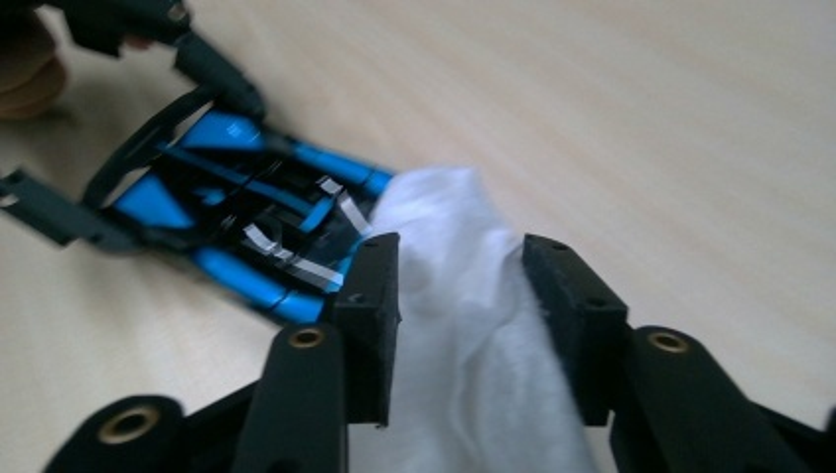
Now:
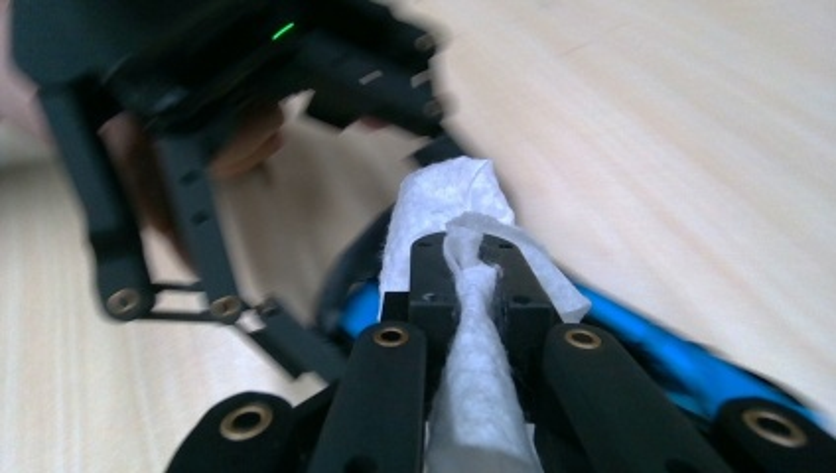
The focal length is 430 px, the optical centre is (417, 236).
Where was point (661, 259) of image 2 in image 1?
[415, 138]
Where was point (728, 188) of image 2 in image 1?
[472, 80]
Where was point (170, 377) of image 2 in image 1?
out of view
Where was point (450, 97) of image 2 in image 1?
[252, 37]
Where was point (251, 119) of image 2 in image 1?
[12, 43]
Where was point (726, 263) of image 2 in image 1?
[463, 134]
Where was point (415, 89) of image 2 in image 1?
[161, 2]
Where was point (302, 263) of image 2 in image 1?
hidden
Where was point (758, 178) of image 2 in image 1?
[494, 71]
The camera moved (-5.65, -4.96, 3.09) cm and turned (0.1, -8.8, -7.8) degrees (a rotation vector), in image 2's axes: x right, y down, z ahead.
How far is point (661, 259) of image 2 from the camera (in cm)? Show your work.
Same point in image 1: (415, 138)
Lens distortion: small
With the camera's turn undone = (415, 138) rotated by (-0.1, 8.8, 7.8) degrees = (495, 143)
Disparity in x = 495 - 661 = -166 px
Pixels from centre = 495 - 417 = 78 px
Depth = (focal length * move right - pixels from centre * move ahead) / disparity = (430 * (-5.65) - 78 * 3.09) / (-166) = (-2429.5 - 241.02) / (-166) = -2670.52 / (-166) = 16.1 cm
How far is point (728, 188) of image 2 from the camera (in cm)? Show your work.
Same point in image 1: (472, 80)
Lens distortion: small
With the camera's turn undone = (472, 80) rotated by (-0.1, 8.8, 7.8) degrees = (562, 89)
Disparity in x = 562 - 728 = -166 px
Pixels from centre = 562 - 417 = 145 px
Depth = (focal length * move right - pixels from centre * move ahead) / disparity = (430 * (-5.65) - 145 * 3.09) / (-166) = (-2429.5 - 448.05) / (-166) = -2877.55 / (-166) = 17.3 cm
